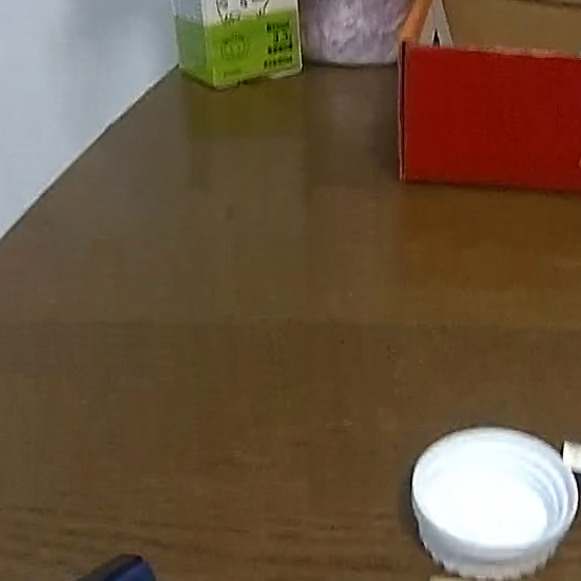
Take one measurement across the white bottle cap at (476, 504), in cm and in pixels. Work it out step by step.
True size ≈ 4.0 cm
Endpoints: (412, 504), (576, 504)
Size in the image = 576 - 412 = 164 px
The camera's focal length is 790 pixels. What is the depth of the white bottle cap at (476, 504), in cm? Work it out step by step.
Distance from the camera = focal length × true size / size in the image = 790 × 4.0 / 164 = 19.3 cm
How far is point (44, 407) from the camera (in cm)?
23.6
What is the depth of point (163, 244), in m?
0.328
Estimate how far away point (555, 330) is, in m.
0.276
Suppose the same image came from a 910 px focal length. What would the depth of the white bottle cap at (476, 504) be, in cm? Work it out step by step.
Distance from the camera = focal length × true size / size in the image = 910 × 4.0 / 164 = 22.2 cm
